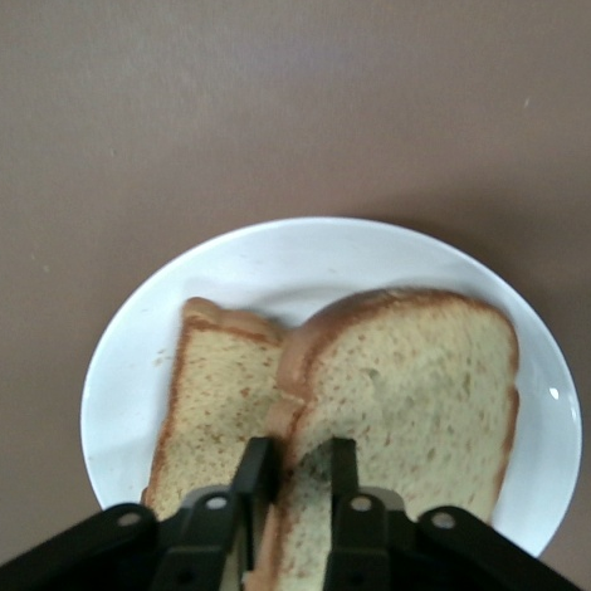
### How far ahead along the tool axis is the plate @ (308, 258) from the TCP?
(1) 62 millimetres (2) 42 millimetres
2

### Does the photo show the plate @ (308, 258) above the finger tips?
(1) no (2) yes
2

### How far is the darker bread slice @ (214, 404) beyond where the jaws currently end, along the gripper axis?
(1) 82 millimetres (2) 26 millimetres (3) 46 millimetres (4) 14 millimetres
3

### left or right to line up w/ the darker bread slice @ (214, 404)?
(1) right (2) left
2

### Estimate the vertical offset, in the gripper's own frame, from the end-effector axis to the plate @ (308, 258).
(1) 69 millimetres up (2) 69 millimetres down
1

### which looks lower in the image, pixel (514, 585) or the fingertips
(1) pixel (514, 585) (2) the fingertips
1

